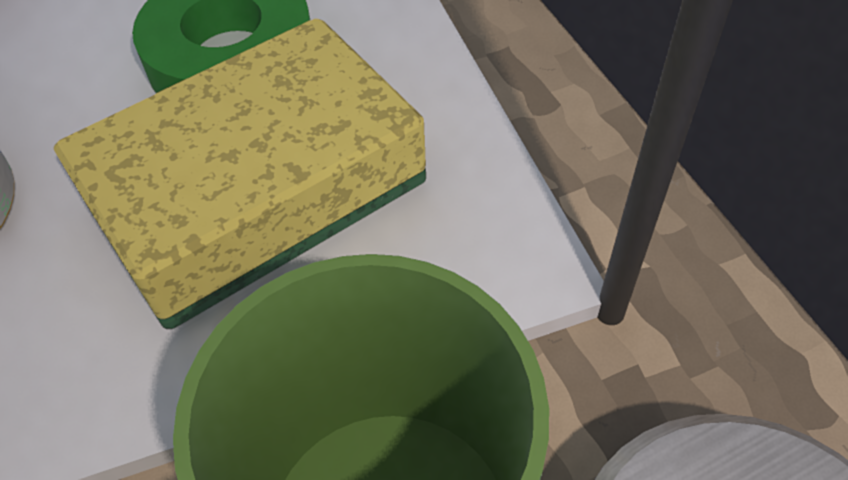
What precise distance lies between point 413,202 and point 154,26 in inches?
5.02

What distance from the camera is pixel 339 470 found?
0.23 metres

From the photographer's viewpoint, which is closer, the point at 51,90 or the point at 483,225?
the point at 483,225

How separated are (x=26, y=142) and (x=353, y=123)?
0.446ft

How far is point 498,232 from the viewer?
27.6 centimetres

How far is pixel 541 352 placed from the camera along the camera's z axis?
0.26 meters

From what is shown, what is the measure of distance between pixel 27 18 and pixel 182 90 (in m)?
0.13

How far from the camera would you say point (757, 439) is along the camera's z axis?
203 millimetres

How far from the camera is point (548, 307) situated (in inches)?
10.17

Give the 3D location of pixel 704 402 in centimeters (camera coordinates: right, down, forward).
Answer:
(8.6, 5.0, 24.7)

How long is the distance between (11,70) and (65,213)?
86 millimetres

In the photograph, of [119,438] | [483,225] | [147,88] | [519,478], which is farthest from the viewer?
[147,88]

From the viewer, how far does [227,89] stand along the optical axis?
0.27 m

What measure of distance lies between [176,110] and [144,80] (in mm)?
67

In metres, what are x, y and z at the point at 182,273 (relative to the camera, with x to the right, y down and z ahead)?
(-0.072, 0.010, 0.241)

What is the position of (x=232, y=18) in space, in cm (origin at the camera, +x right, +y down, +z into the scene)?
(-8.0, -9.2, 33.6)

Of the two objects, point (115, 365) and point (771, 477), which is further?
point (115, 365)

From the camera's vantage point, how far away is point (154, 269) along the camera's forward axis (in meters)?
0.23

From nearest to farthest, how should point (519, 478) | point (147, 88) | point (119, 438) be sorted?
1. point (519, 478)
2. point (119, 438)
3. point (147, 88)

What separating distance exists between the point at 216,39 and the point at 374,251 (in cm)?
13.1

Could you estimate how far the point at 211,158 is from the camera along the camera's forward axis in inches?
10.09

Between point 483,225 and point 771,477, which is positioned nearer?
point 771,477

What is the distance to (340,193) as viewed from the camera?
0.861ft
